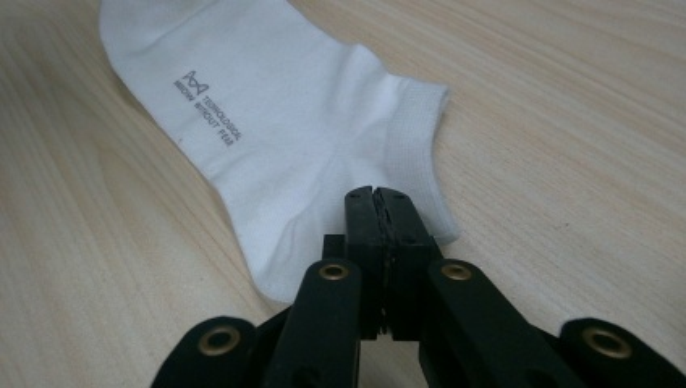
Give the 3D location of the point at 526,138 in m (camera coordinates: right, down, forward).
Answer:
(0.067, -0.020, 0.126)

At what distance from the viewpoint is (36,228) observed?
12.8 centimetres

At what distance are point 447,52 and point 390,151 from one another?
7.1 cm

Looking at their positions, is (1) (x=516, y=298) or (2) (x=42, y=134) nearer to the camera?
(1) (x=516, y=298)

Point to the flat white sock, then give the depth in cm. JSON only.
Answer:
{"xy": [283, 128], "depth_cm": 12.3}

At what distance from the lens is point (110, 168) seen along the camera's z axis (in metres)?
0.137

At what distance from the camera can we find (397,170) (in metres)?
0.101

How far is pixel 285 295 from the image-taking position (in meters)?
0.091

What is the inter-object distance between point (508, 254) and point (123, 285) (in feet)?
0.409

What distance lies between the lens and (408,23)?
158 mm

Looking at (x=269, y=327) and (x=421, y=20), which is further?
(x=421, y=20)

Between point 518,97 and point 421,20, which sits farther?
point 421,20

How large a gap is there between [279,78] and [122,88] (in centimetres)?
7.5

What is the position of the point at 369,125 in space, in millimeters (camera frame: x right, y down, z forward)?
(9, -22, 114)

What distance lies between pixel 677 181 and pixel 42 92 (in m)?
0.255

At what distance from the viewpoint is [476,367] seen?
0.164 feet

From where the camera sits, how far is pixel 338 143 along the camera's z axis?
11.3 centimetres

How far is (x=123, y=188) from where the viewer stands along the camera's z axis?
133 mm
